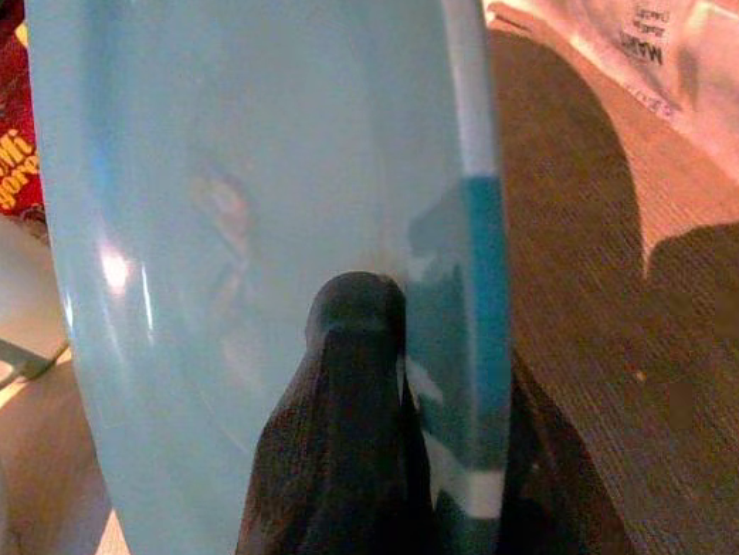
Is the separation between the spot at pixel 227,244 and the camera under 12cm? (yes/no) No.
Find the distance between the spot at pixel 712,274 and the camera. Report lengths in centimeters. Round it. About 13cm from the camera.
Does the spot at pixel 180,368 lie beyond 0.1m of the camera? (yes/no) Yes.
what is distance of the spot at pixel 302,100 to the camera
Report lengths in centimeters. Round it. 11cm, roughly.
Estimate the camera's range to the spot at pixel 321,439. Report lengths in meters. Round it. Around 0.06m.
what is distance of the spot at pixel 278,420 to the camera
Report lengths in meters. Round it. The depth is 0.07m.
